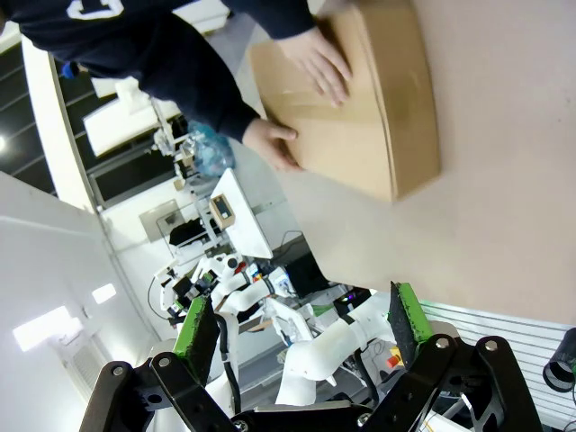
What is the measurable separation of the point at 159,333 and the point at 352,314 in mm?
4864

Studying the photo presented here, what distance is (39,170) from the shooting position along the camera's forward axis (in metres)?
3.876

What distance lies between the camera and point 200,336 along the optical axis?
0.124m

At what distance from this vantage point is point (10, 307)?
4.828 feet

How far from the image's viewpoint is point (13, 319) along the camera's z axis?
144.7cm

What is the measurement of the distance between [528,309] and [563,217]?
0.175 metres

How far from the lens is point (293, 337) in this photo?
2.248 meters

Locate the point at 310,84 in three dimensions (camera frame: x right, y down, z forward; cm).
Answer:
(3.1, -20.2, 44.6)

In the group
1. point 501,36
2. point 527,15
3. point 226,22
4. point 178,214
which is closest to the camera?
point 527,15

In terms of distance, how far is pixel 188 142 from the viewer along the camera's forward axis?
4.269m

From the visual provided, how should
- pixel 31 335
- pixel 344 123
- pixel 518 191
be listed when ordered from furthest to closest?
pixel 31 335, pixel 344 123, pixel 518 191

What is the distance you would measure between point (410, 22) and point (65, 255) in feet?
11.549

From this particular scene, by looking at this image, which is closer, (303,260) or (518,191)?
(518,191)

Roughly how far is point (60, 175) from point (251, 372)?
4245 millimetres

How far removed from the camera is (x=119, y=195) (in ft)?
15.860

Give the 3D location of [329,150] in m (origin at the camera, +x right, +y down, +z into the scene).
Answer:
(0.066, -0.116, 0.512)

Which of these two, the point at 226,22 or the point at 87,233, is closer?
the point at 226,22

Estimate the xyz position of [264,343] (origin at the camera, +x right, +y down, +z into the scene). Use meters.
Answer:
(-0.387, 1.901, 4.949)

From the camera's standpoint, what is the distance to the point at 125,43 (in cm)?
41.2

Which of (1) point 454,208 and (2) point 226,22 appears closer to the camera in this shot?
(1) point 454,208

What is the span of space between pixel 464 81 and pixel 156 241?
5312 mm

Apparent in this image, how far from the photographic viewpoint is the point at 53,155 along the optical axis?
401.9 centimetres

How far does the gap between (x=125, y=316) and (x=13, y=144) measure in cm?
318.8
